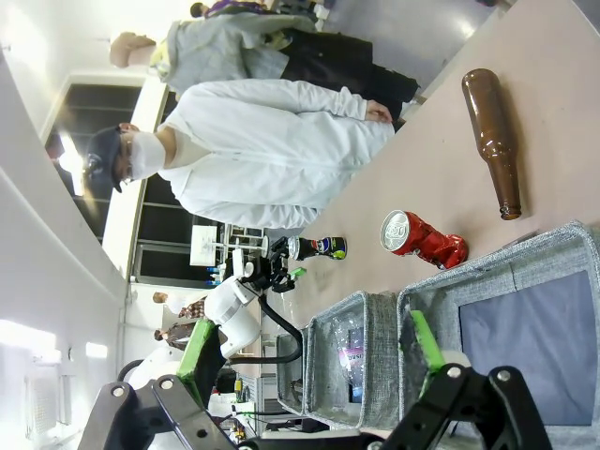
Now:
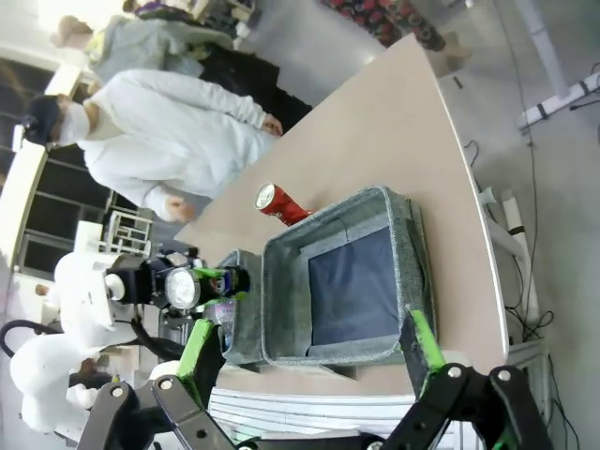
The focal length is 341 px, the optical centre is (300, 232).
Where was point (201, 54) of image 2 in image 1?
[281, 43]
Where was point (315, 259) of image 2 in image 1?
[468, 306]
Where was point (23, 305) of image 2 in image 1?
[143, 313]
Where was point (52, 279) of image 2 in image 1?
[170, 285]
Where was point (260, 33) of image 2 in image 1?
[340, 11]
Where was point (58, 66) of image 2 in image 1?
[143, 80]
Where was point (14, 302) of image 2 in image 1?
[133, 311]
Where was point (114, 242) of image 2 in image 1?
[231, 242]
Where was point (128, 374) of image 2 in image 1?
[251, 381]
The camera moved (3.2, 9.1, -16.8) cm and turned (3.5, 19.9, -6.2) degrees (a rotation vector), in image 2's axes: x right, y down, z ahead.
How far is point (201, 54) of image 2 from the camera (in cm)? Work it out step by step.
In image 1: (281, 43)
Lens distortion: too large to triangulate
Estimated depth ~ 134.8 cm
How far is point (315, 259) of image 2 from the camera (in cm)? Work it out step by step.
In image 1: (468, 306)
Lens distortion: too large to triangulate
Estimated depth ~ 61.1 cm
